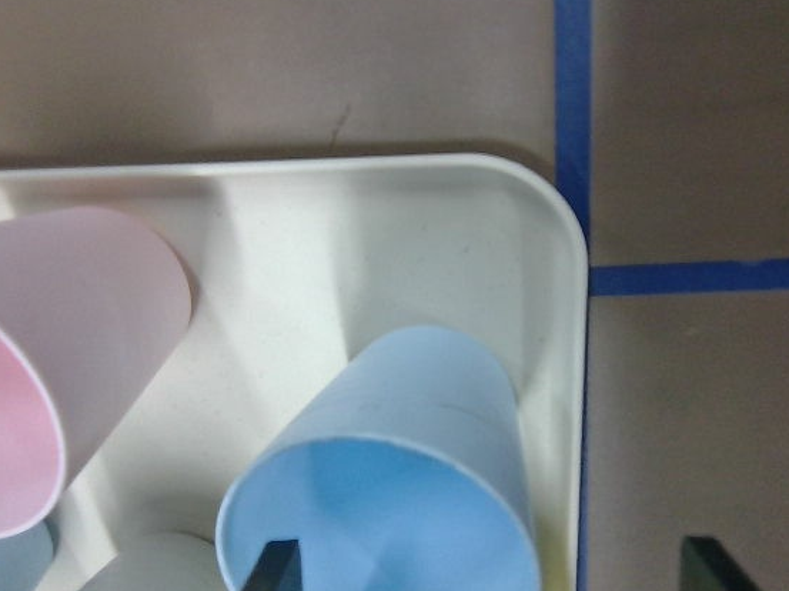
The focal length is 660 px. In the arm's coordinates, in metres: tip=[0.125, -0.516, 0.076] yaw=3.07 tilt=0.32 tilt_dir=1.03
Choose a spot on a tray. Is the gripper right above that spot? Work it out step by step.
Tray: at (311, 256)
Spot straight below the gripper: (507, 423)
Error right in the picture ≈ -0.065 m
Error up in the picture ≈ 0.050 m
Picture right, in the arm's axes = (cos(yaw), sin(yaw)) = (cos(3.07), sin(3.07)) = (-0.997, 0.072)
Picture up, in the arm's axes = (-sin(yaw), cos(yaw)) = (-0.072, -0.997)
Move = error right * picture right + error up * picture up = -0.065 * (-0.997, 0.072) + 0.050 * (-0.072, -0.997) = (0.061, -0.055) m
New position = tip + move = (0.125, -0.516) + (0.061, -0.055) = (0.186, -0.571) m
Length of the move = sqrt(0.061^2 + (-0.055)^2) = 0.082 m
Lined up (within 0.02 m)? 0.082 >= 0.02, so no
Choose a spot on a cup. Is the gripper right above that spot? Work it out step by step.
Cup: at (403, 531)
Spot straight below the gripper: (507, 423)
Error right in the picture ≈ -0.030 m
Error up in the picture ≈ -0.021 m
Picture right, in the arm's axes = (cos(yaw), sin(yaw)) = (cos(3.07), sin(3.07)) = (-0.997, 0.072)
Picture up, in the arm's axes = (-sin(yaw), cos(yaw)) = (-0.072, -0.997)
Move = error right * picture right + error up * picture up = -0.030 * (-0.997, 0.072) + (-0.021) * (-0.072, -0.997) = (0.031, 0.019) m
New position = tip + move = (0.125, -0.516) + (0.031, 0.019) = (0.156, -0.497) m
Length of the move = sqrt(0.031^2 + 0.019^2) = 0.036 m
Lined up (within 0.02 m)? 0.036 >= 0.02, so no
